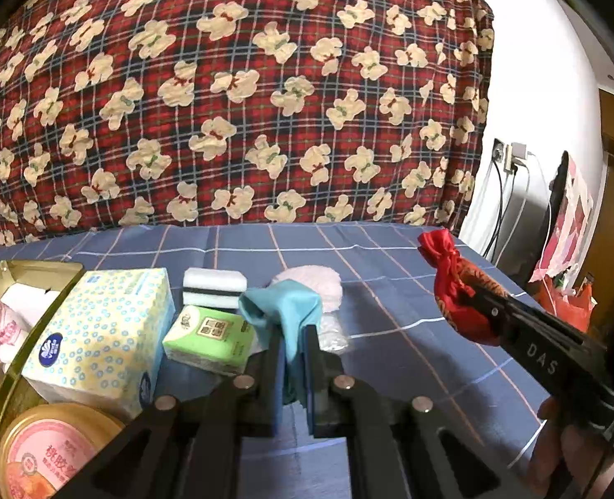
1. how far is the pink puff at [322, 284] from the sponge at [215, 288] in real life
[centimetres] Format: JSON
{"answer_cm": 9.7}
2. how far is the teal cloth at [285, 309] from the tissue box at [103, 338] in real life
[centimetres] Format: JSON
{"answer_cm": 11.9}
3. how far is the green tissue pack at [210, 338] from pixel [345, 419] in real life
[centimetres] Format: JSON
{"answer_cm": 13.6}
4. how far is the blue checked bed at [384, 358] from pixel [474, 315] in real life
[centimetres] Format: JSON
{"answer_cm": 9.6}
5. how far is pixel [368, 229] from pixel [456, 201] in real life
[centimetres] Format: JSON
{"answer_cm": 27.5}
